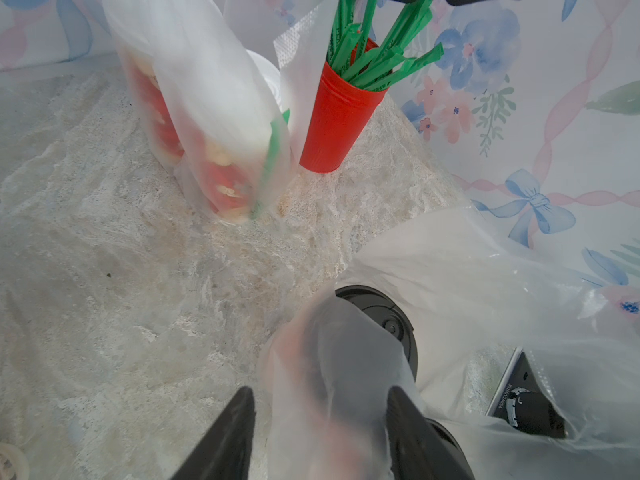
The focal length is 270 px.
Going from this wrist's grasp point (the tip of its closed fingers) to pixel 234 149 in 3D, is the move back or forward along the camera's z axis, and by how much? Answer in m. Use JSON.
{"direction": "forward", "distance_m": 0.119}

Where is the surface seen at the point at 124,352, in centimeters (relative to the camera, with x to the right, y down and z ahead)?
(-19.8, 10.7, 27.4)

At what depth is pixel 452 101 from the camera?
0.564 meters

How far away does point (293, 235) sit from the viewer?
0.389 m

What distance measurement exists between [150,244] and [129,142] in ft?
0.444

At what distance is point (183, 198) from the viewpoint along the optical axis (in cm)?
35.2

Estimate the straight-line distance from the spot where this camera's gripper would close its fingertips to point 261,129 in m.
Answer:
0.173

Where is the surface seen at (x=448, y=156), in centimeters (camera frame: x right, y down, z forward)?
(29.9, -18.0, 62.1)

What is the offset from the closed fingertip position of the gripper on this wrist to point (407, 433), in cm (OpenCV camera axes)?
(2.2, -0.3, -2.3)

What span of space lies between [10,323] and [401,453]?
0.357m

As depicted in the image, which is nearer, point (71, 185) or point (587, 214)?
point (71, 185)

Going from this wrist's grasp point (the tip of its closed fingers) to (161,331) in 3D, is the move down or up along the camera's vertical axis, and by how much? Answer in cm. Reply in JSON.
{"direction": "down", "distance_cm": 4.0}

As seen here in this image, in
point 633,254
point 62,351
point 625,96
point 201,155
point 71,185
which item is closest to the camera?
point 201,155

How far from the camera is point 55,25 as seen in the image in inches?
13.55

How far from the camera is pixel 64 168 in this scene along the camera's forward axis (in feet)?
1.033

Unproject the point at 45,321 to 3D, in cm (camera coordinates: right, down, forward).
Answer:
(-26.4, 7.3, 26.2)

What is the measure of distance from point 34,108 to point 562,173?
2.608ft

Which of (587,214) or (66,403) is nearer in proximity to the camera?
(66,403)

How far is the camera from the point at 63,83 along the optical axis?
348 mm

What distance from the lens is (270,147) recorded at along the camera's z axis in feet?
0.692

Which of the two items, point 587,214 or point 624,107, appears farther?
point 587,214

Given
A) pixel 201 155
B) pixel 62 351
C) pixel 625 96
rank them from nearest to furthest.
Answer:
pixel 201 155 < pixel 62 351 < pixel 625 96

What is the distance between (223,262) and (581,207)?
2.053 feet

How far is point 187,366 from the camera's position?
289 millimetres

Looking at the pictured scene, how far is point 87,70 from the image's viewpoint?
36.7 centimetres

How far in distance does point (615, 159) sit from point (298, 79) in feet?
1.800

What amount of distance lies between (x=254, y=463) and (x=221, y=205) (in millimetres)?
262
